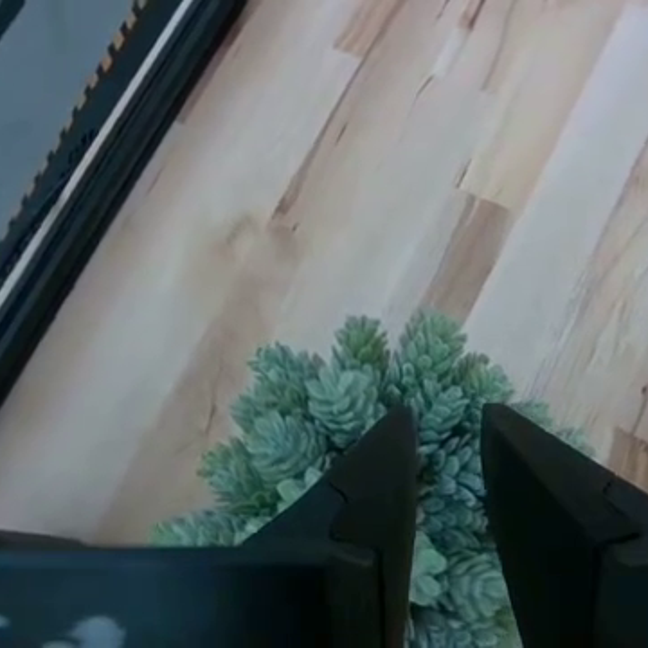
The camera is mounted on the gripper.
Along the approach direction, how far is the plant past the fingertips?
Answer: 65 mm
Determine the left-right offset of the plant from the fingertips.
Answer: left 35 mm
